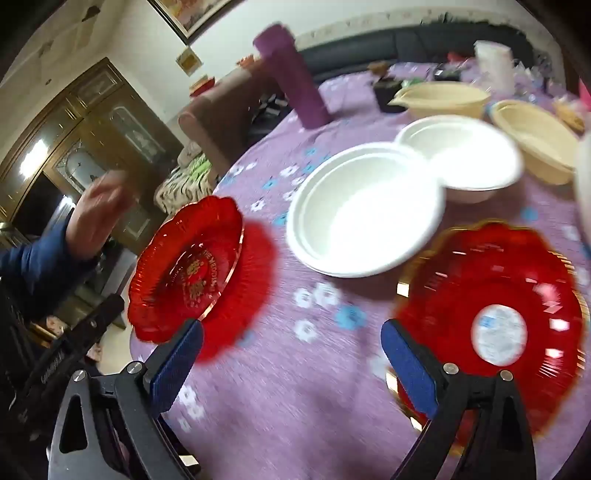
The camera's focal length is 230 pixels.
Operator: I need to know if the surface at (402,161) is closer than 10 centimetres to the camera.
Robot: No
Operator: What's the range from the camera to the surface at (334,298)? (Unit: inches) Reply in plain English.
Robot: The range from the camera to the surface at (334,298) is 7.1 inches.
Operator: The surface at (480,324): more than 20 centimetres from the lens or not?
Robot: No
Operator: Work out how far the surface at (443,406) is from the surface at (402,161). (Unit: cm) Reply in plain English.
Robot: distance from the surface at (443,406) to the surface at (402,161) is roughly 17.9 centimetres
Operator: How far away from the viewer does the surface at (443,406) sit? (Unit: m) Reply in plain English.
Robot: The range from the camera to the surface at (443,406) is 0.046 metres.
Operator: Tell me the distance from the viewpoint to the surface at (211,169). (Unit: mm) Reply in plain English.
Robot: The surface at (211,169) sits 1486 millimetres from the camera.
